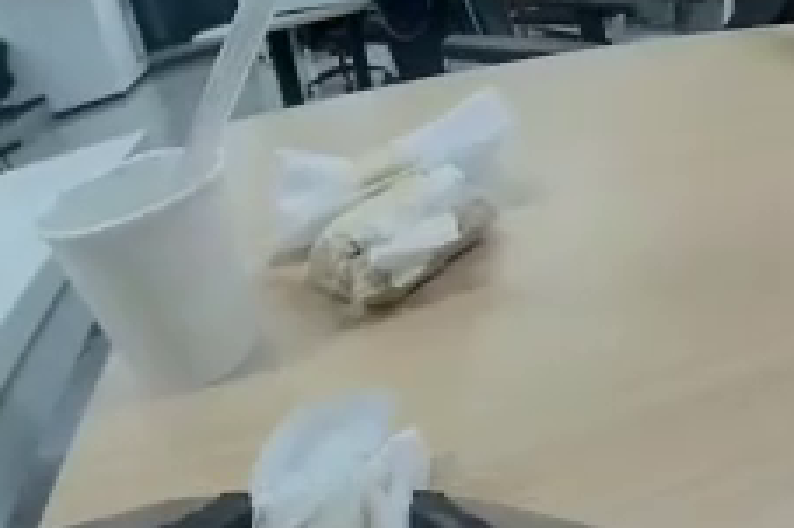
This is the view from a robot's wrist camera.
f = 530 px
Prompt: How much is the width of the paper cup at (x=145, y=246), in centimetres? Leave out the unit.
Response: 5.5

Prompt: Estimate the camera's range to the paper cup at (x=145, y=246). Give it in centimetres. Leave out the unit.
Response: 15.7

